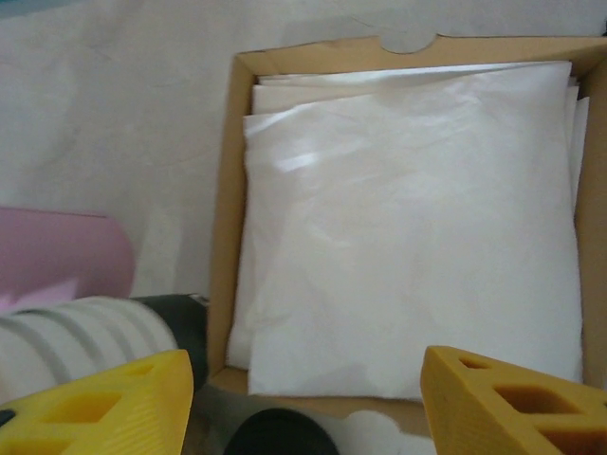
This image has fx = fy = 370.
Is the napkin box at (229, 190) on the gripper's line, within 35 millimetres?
no

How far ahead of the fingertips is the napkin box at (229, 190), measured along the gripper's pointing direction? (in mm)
163 millimetres

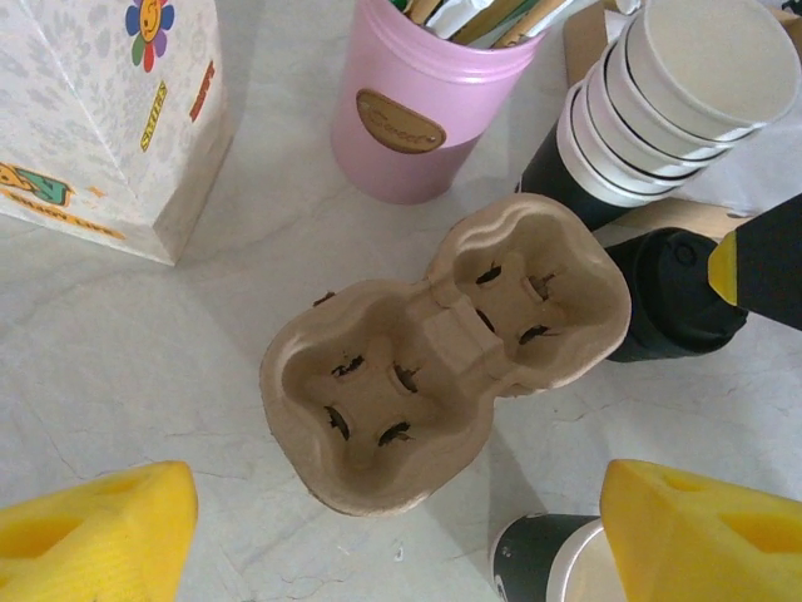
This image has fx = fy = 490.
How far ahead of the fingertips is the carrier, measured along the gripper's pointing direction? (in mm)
155 millimetres

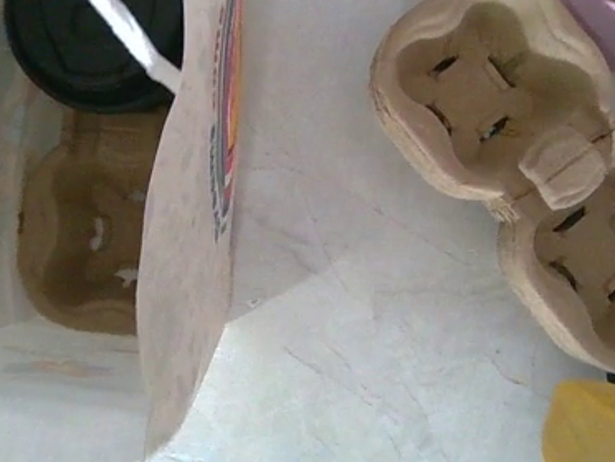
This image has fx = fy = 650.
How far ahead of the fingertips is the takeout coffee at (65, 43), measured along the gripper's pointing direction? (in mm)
195 millimetres

